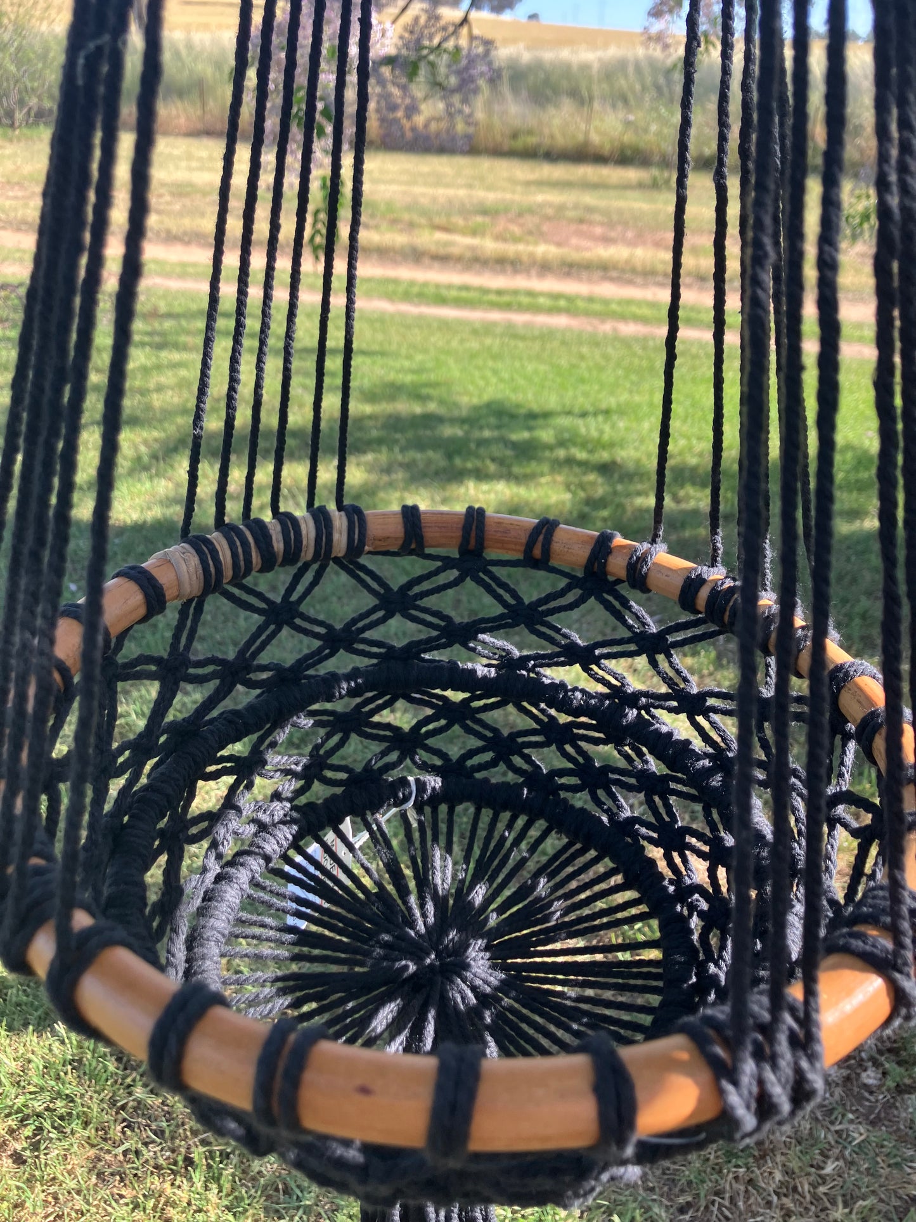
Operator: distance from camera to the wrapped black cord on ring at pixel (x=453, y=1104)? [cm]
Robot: 45.7 cm
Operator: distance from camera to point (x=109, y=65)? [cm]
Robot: 49.8 cm
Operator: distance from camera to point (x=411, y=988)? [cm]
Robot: 67.8 cm
